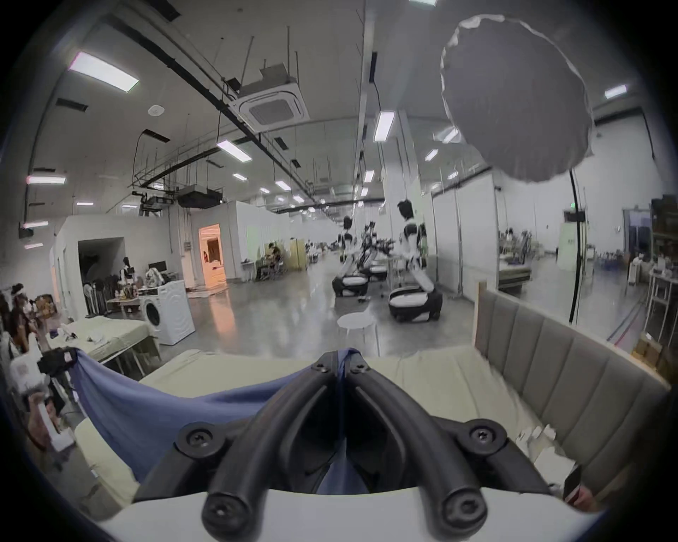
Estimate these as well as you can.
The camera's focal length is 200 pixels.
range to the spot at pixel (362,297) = 3.67 m
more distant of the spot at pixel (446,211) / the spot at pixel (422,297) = the spot at pixel (446,211)
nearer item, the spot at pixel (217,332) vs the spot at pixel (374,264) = the spot at pixel (217,332)
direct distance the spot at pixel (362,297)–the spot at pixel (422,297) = 1.43 m
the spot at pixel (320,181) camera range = 8.51 m
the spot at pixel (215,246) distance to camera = 7.21 m
